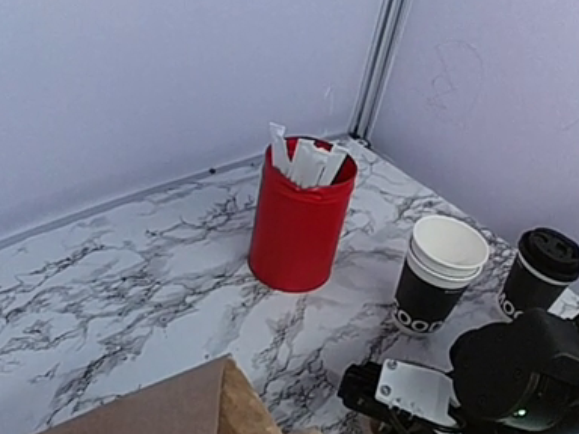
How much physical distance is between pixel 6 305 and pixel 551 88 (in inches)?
31.91

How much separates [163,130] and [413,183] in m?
0.431

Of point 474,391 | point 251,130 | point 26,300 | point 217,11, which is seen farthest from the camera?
point 251,130

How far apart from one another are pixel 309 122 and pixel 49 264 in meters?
0.528

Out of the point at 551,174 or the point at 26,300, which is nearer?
the point at 26,300

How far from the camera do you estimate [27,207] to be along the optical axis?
62.1 cm

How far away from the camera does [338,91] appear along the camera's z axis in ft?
3.039

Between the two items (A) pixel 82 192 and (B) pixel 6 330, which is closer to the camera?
(B) pixel 6 330

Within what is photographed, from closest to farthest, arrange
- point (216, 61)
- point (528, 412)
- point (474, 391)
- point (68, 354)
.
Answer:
point (528, 412)
point (474, 391)
point (68, 354)
point (216, 61)

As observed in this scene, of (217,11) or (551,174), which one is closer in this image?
(217,11)

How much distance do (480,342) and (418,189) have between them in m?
0.599

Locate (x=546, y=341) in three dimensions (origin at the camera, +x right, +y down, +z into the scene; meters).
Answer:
(0.136, 0.064, 0.240)

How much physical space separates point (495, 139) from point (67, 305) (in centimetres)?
70.0

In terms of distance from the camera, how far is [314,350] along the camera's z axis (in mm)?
535

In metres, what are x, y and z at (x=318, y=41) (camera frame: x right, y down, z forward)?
(0.047, -0.294, 0.820)

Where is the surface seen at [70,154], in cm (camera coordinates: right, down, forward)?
(-28.7, -8.6, 62.6)

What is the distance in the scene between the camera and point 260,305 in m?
0.577

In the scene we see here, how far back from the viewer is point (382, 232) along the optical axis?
732 mm

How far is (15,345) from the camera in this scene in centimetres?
47.3

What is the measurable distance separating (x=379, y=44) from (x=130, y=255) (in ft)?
1.962

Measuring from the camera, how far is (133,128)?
675mm

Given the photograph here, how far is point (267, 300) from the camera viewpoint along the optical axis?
0.587 metres

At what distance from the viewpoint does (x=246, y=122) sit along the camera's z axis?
0.818 meters
